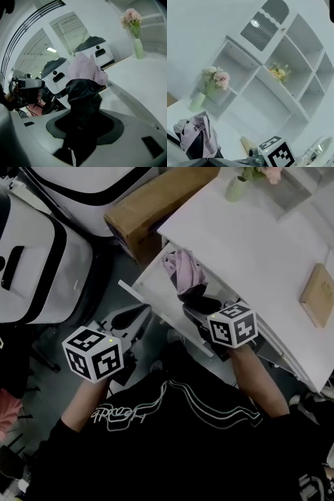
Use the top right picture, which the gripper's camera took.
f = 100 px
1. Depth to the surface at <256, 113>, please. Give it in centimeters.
Approx. 102.5 cm.
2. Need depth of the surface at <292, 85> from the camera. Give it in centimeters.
Approx. 103.7 cm.
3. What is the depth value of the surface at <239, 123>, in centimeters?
Approx. 95.7 cm.
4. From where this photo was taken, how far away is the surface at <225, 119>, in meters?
Approx. 0.901 m.
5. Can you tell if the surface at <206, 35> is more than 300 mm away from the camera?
Yes.
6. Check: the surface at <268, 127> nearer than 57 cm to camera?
No.
